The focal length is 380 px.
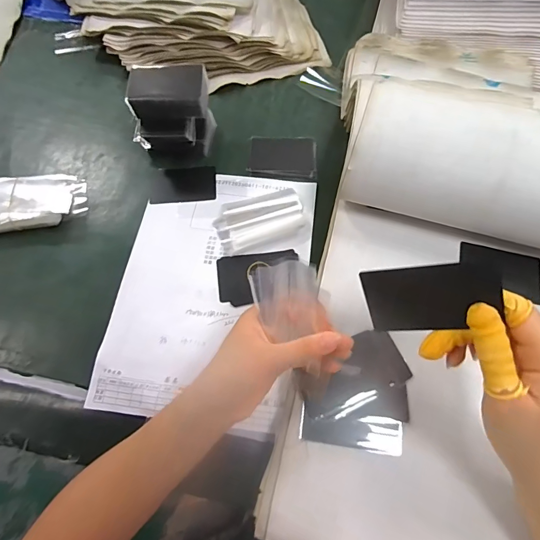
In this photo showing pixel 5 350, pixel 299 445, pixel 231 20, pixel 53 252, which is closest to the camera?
pixel 299 445

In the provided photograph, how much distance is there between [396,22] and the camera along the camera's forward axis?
541 mm

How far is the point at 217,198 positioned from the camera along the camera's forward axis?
478 millimetres

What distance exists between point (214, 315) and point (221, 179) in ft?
0.601

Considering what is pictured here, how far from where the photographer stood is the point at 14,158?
0.507 metres

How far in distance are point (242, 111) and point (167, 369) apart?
0.364m

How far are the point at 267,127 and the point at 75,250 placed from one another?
0.299m

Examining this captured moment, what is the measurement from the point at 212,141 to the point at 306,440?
0.385 m

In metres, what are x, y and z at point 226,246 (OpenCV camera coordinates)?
(-0.052, -0.030, 0.454)

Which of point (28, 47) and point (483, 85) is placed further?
point (28, 47)

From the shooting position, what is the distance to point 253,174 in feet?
1.627

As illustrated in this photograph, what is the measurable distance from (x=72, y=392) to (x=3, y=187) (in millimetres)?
261

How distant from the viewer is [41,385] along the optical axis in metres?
0.410

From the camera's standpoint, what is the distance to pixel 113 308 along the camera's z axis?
42.6cm

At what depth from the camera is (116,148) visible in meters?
0.511

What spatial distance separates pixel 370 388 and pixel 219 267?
211mm

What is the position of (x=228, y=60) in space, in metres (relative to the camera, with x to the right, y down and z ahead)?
(-0.061, -0.311, 0.542)

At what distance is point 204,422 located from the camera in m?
0.325

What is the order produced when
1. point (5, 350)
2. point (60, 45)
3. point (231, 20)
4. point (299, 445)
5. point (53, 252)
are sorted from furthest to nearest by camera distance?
point (60, 45), point (231, 20), point (53, 252), point (5, 350), point (299, 445)

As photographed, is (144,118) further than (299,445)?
Yes

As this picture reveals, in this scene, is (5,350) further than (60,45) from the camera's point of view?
No

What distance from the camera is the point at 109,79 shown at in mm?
573

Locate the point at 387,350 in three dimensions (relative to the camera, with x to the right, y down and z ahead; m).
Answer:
(0.113, 0.076, 0.366)
